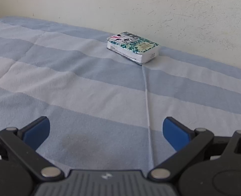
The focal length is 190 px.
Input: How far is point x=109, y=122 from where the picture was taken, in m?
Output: 0.185 m, roughly.
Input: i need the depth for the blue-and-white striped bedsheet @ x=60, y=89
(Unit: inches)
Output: The blue-and-white striped bedsheet @ x=60, y=89 sits about 8.1 in away.
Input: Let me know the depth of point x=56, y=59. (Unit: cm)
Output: It's 25.1 cm away.
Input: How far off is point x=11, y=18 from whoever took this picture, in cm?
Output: It's 34.6 cm away.
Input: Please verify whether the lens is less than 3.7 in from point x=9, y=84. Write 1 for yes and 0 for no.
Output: 0
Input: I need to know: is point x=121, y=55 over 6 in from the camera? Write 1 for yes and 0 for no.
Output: 1
